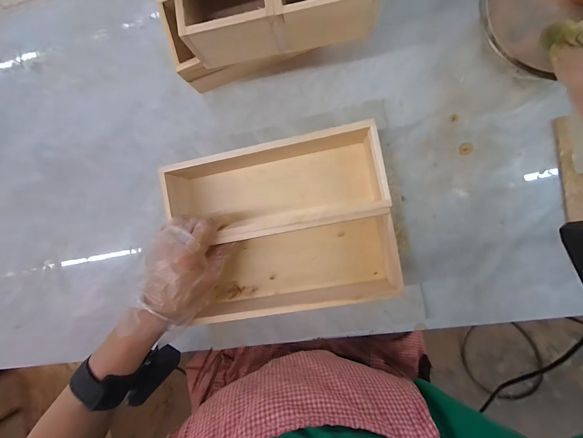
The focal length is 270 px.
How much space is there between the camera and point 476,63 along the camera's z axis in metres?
0.354

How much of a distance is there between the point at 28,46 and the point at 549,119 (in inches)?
31.47

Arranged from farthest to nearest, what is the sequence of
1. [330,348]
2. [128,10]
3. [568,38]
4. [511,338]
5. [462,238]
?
[511,338] → [128,10] → [330,348] → [462,238] → [568,38]

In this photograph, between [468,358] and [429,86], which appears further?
[468,358]

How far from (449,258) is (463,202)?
7.5 centimetres

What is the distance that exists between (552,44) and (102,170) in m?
0.584

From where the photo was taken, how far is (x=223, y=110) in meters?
0.401

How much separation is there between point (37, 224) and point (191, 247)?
34.5cm

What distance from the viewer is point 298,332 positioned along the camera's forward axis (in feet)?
1.247

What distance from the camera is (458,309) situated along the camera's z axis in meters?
0.356

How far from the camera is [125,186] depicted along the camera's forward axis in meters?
0.425

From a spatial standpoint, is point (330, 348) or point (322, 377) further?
point (330, 348)

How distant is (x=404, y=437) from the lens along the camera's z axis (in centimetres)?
21.4

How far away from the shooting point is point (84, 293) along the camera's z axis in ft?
1.441

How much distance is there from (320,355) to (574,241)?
27.0 centimetres

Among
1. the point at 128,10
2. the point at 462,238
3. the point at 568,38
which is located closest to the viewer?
the point at 568,38

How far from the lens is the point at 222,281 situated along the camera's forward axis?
0.391 m

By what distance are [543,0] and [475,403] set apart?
1.231 meters

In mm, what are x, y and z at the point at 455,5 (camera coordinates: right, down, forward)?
(216, -282, 358)

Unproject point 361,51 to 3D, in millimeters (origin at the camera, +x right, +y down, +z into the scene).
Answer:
(96, -230, 372)

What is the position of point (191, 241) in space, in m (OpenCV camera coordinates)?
(-0.109, 0.024, 0.297)

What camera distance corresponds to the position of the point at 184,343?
1.354 ft

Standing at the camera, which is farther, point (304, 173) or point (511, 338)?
point (511, 338)
